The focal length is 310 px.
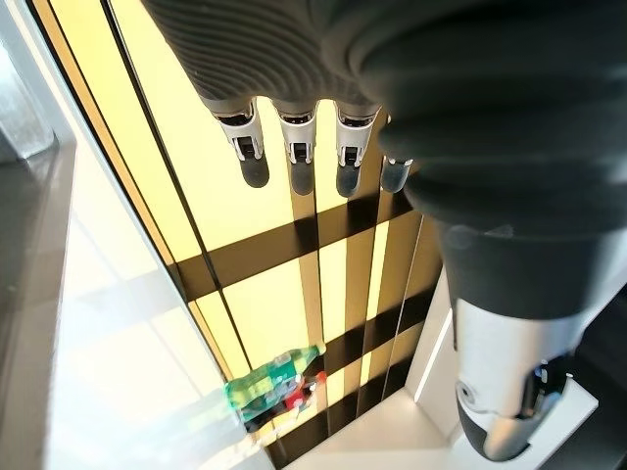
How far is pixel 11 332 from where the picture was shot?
0.114m

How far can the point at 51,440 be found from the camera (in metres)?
0.095

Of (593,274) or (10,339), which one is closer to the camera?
(593,274)

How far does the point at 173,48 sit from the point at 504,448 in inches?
6.86

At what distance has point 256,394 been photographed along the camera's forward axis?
2.260 feet

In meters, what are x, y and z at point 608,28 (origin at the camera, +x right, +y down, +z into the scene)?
(0.039, -0.031, 0.041)

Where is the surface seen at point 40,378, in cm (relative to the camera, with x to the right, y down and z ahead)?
(-9.5, 4.2, 10.3)

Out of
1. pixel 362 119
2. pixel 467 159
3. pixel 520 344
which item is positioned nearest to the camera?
pixel 467 159

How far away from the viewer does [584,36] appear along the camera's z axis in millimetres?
41

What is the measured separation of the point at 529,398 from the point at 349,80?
112 millimetres

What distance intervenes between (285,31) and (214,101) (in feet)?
0.118

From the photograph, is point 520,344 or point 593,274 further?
point 520,344

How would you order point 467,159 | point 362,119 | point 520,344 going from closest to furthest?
point 467,159
point 520,344
point 362,119

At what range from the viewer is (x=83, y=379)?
0.134 meters

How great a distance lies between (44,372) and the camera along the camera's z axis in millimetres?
105

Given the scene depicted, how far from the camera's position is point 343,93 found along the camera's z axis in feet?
0.294

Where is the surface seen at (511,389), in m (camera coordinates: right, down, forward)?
(0.063, 0.045, 0.102)

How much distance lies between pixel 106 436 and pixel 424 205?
0.589ft

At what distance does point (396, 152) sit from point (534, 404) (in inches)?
3.80

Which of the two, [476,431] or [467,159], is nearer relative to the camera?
[467,159]

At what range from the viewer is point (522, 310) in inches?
3.12

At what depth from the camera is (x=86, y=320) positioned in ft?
0.503

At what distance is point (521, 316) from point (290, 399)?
32.41 inches
